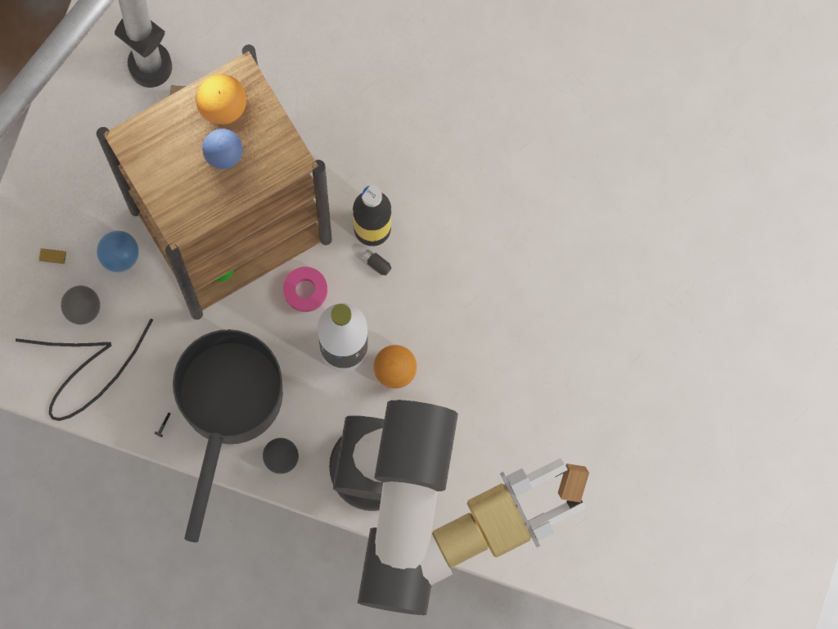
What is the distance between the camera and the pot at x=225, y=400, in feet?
Roughly 13.0 ft from the viewpoint.

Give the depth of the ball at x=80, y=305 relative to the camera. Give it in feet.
Roughly 12.9 ft from the viewpoint.

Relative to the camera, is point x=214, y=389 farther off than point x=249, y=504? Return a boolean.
False

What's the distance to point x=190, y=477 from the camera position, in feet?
Somewhere near 16.0 ft.

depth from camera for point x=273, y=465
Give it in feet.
Around 12.8 ft.

